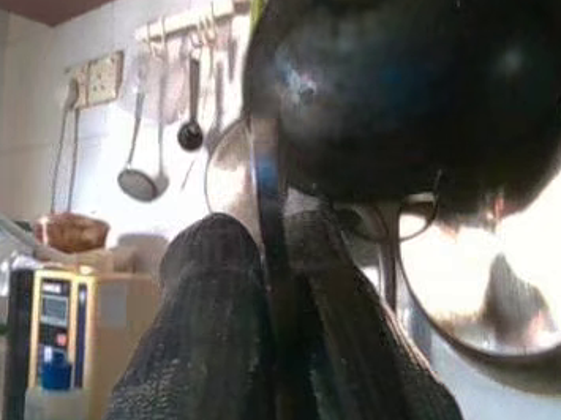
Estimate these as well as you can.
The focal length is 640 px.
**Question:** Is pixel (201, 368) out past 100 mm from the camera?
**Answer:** No.

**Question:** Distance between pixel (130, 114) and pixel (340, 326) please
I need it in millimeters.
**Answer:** 956 mm.

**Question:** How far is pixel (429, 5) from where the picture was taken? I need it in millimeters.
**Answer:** 482 mm.

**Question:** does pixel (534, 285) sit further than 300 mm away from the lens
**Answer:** Yes.

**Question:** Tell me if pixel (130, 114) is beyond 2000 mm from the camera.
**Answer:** No.

